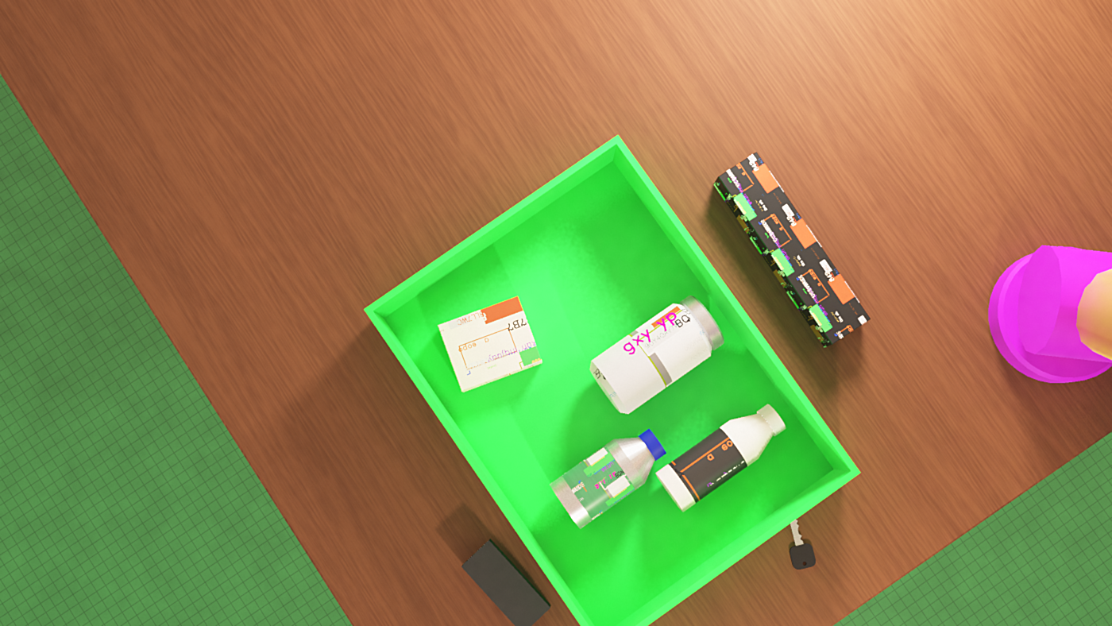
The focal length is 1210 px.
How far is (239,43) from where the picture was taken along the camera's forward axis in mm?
1273

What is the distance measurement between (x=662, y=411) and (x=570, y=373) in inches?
3.97

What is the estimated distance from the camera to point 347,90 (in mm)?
1268

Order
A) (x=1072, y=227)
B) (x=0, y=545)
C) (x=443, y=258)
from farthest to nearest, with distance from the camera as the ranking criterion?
(x=0, y=545) > (x=1072, y=227) > (x=443, y=258)

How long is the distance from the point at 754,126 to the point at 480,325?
0.353 m

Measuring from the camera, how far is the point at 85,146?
4.139ft

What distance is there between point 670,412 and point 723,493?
97 mm

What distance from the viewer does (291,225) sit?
125.3 centimetres

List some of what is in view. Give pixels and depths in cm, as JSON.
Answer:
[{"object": "box", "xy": [791, 250], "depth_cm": 121.3}, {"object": "bottle", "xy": [719, 457], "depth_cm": 118.0}]

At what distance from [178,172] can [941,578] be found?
4.891ft

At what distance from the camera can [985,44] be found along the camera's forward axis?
1.275 m

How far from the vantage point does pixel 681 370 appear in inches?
46.71

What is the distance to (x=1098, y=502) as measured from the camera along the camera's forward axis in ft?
6.966

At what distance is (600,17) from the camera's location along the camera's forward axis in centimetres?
127.7

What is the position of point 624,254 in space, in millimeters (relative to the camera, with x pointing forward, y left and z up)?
(1248, -71, 60)

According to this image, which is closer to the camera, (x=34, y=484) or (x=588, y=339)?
(x=588, y=339)

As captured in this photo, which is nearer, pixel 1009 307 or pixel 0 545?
pixel 1009 307

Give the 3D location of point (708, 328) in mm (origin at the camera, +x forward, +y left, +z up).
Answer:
(1180, -149, -15)
